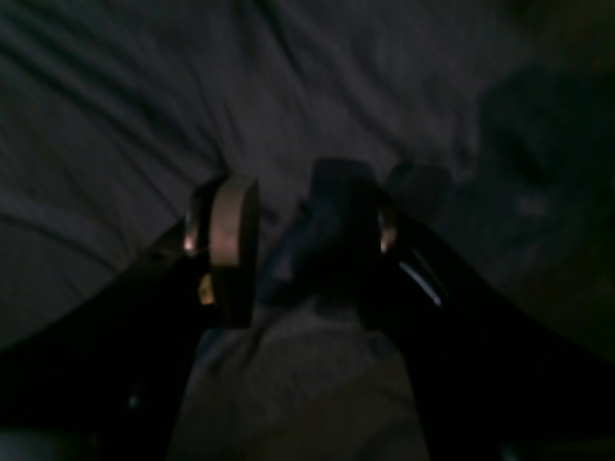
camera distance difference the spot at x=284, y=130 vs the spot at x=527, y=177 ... 25 mm
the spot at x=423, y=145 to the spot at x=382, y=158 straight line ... 17 mm
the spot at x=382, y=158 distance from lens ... 154 mm
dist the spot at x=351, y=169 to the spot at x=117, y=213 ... 148 mm
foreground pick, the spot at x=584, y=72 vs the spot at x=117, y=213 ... the spot at x=584, y=72
